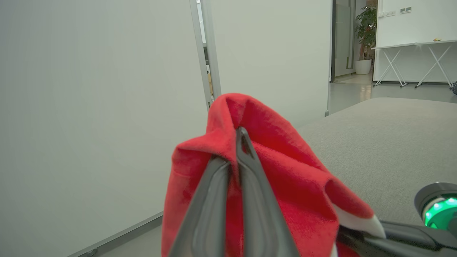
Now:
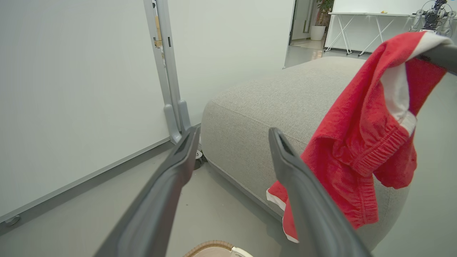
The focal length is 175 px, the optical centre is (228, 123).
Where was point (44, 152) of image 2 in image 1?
[123, 196]
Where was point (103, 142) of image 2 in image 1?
[164, 188]
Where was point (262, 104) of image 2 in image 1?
hidden
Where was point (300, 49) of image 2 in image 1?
[345, 85]
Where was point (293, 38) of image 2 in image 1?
[336, 75]
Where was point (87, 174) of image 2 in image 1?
[150, 215]
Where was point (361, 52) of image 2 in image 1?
[418, 83]
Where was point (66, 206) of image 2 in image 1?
[131, 244]
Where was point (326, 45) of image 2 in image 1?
[375, 79]
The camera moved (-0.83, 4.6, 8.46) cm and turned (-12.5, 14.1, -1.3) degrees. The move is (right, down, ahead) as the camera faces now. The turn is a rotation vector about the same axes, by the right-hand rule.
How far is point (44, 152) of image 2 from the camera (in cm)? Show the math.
Same point in image 1: (123, 196)
Lens distortion: too large to triangulate
Estimated depth ≈ 49.5 cm
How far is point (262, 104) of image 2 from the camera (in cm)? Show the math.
Same point in image 1: hidden, so can't triangulate
Estimated depth ≈ 48.1 cm
